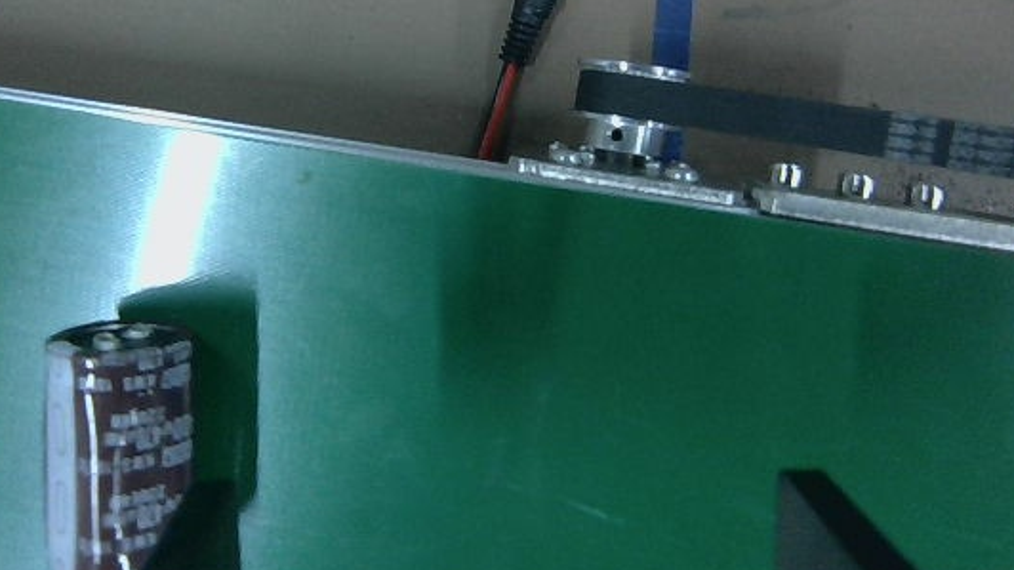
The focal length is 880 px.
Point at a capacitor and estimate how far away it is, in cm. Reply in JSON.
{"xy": [119, 378], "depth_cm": 18.3}
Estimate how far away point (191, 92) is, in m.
0.265
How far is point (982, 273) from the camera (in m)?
0.175
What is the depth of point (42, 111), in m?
0.199
